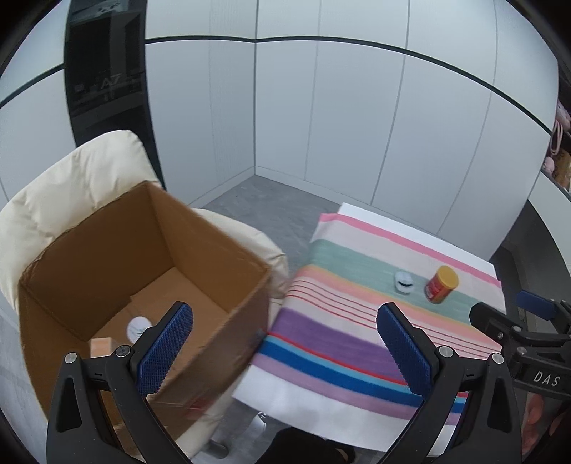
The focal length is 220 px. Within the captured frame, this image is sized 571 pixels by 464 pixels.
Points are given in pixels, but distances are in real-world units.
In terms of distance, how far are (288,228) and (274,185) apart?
479 millimetres

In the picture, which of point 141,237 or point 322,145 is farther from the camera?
point 322,145

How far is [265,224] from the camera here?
1.236 m

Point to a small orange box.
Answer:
[101, 347]

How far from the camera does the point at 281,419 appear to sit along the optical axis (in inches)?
8.96

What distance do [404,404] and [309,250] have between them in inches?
14.29

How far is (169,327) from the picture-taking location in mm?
82

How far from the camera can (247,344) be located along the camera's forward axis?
9.94 inches

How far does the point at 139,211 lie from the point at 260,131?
4.239 feet

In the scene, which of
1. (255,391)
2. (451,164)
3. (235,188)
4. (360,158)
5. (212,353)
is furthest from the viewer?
(235,188)

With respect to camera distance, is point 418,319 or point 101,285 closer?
point 101,285

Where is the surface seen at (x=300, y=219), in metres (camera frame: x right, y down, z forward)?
(0.098, -0.129, 1.280)

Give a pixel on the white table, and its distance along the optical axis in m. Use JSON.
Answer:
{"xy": [409, 231], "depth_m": 0.530}

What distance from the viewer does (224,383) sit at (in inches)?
10.09

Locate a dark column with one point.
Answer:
[107,89]

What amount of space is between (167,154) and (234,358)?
1045mm

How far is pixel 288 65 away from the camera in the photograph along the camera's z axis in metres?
0.979

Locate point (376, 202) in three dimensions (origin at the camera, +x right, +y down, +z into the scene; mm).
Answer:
(566, -236, 1247)

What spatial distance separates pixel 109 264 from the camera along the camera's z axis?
29.4 cm

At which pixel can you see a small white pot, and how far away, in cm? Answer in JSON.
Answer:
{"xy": [403, 281], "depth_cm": 38.9}

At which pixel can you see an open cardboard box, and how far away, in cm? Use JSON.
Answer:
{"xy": [214, 250], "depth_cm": 27.0}

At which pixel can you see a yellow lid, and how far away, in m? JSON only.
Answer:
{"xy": [448, 276], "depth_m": 0.342}

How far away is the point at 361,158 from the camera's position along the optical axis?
1.133 metres
